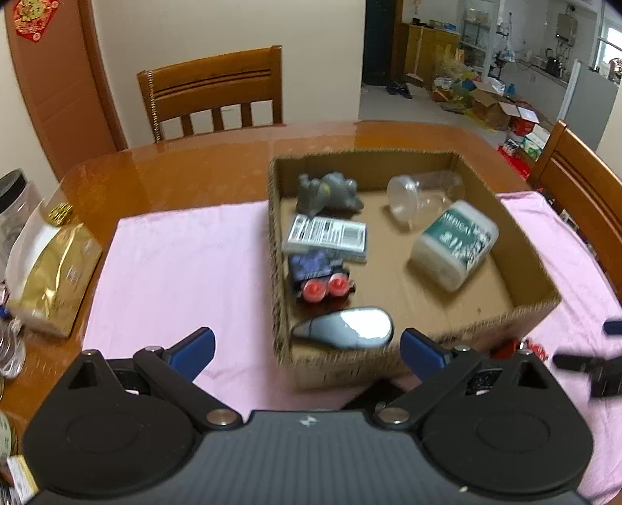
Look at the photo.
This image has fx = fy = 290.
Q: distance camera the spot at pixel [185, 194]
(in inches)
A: 15.8 in
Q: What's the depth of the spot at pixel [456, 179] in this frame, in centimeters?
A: 32.4 cm
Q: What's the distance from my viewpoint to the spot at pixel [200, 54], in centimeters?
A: 148.7 cm
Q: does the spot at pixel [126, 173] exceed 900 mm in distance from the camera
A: nope
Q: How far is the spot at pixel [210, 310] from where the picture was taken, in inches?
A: 10.9 in
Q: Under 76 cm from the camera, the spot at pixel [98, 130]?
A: nope
